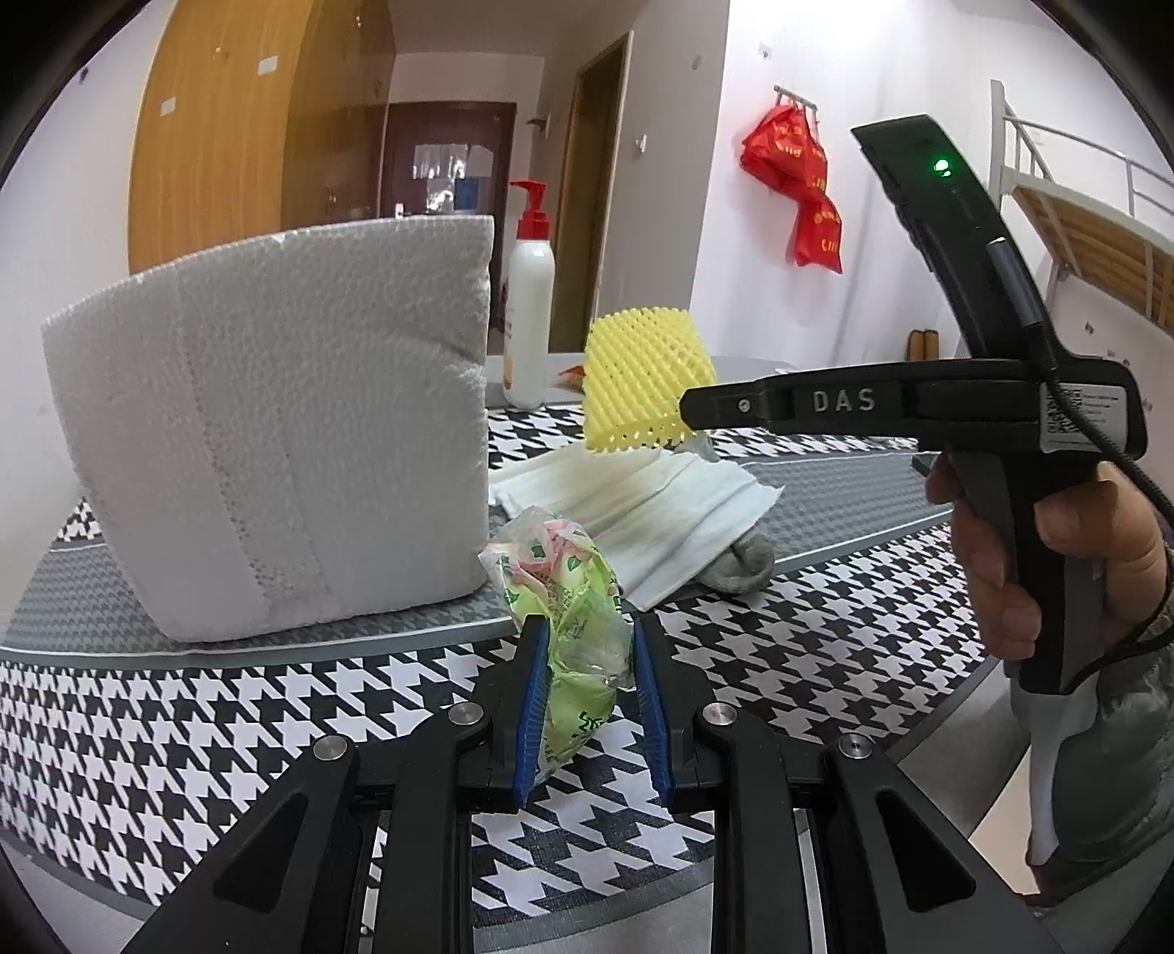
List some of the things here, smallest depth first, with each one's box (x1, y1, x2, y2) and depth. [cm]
1. white foam block: [44, 218, 492, 641], 12.1 cm
2. gray cloth: [696, 531, 775, 595], 21.9 cm
3. yellow foam net: [584, 309, 717, 451], 22.6 cm
4. white pump bottle: [503, 180, 555, 410], 32.3 cm
5. red plastic bag: [794, 196, 842, 274], 119.8 cm
6. brown door: [550, 37, 627, 352], 195.3 cm

